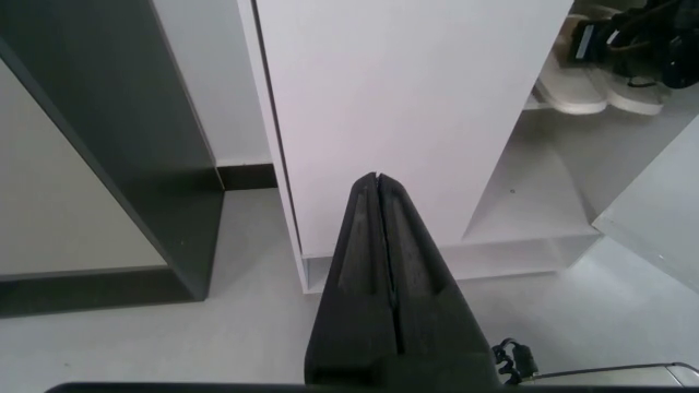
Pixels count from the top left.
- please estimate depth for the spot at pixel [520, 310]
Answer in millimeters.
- 570 mm
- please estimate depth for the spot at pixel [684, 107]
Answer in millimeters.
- 373 mm
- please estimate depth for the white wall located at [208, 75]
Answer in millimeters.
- 524 mm
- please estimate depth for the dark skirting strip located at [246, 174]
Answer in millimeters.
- 685 mm
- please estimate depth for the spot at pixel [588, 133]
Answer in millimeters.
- 515 mm
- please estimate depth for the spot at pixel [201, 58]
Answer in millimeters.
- 502 mm
